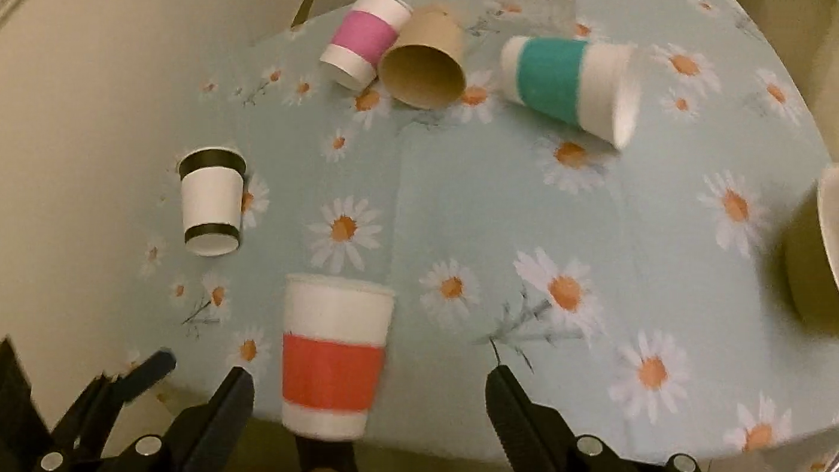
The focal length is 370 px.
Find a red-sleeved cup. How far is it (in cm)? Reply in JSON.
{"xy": [336, 320], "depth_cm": 19.9}
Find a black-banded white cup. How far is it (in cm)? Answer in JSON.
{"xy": [213, 174], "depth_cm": 31.9}
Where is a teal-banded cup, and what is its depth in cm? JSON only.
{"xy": [585, 84], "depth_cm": 16.7}
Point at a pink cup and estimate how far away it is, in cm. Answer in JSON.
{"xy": [372, 25], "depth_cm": 27.6}
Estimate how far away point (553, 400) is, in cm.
18.7
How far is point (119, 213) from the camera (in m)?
0.670
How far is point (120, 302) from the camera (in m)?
0.673
